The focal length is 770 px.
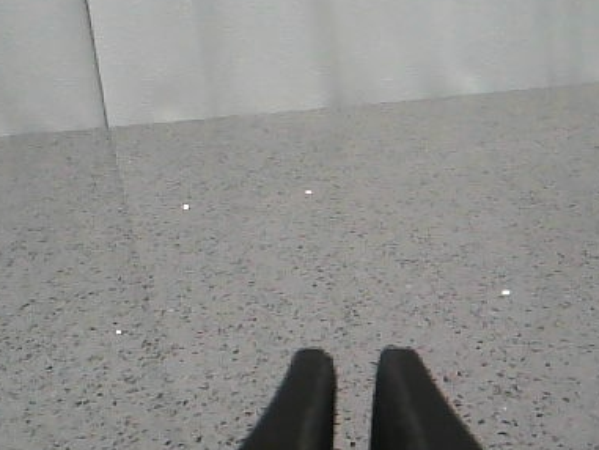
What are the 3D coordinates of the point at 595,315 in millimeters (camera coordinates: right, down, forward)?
(118, 36, 305)

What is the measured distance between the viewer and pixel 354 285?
35.1cm

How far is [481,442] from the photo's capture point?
24.7 cm

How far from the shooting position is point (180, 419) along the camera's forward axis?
27.7 centimetres

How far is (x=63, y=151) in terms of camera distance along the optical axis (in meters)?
0.583

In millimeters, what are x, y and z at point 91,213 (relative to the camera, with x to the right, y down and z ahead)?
(-121, -7, 465)

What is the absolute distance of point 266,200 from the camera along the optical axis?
455mm

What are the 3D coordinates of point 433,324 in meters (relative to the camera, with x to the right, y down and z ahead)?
(0.054, 0.040, 0.313)

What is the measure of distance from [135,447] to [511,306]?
0.511 feet

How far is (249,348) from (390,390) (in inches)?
8.60

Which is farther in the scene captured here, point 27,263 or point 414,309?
point 27,263

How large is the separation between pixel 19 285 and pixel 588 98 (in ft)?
1.387

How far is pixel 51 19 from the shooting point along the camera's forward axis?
1.915ft

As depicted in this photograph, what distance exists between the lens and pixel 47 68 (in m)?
0.599

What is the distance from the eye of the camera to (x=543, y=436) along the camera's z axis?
9.69 inches

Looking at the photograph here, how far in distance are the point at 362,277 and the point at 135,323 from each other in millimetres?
101

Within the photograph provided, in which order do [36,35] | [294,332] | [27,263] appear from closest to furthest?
1. [294,332]
2. [27,263]
3. [36,35]

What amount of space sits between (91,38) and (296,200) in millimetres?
244

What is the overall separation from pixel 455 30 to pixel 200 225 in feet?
0.959

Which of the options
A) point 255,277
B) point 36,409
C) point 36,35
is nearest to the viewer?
point 36,409

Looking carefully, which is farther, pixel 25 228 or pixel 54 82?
pixel 54 82

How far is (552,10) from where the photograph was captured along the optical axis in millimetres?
605

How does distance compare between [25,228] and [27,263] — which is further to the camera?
[25,228]
